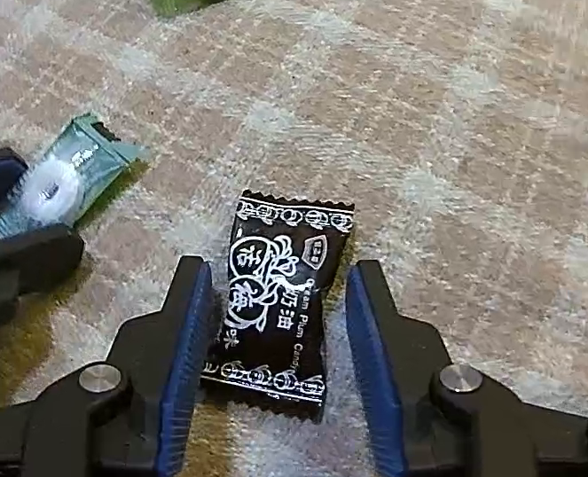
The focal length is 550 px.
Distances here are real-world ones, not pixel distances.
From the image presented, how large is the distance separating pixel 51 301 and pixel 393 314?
88mm

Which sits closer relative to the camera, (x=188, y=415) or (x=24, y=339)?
(x=188, y=415)

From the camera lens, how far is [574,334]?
0.125 metres

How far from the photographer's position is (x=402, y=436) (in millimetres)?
78

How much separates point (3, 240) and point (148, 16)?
95mm

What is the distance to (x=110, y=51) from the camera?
0.541 feet

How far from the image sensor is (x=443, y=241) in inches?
5.39

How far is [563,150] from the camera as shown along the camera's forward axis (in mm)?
144

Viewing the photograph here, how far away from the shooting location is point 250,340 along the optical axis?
12.3 centimetres

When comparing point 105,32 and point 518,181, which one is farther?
point 105,32

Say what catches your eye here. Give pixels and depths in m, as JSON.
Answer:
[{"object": "teal-wrapped mint candy", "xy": [62, 180], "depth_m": 0.141}, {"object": "black-wrapped plum candy", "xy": [275, 296], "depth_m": 0.124}]

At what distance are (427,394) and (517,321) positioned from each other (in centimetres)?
5.6

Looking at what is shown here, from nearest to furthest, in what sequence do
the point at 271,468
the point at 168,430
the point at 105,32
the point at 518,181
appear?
the point at 168,430
the point at 271,468
the point at 518,181
the point at 105,32

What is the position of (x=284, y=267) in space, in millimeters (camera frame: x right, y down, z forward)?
(-2, 7, 126)

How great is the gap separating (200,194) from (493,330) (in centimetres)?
8.4

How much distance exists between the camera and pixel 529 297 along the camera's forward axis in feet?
0.427

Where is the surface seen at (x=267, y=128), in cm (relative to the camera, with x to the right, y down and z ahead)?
(-0.7, -3.1, 15.2)

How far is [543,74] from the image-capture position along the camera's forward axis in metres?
0.154
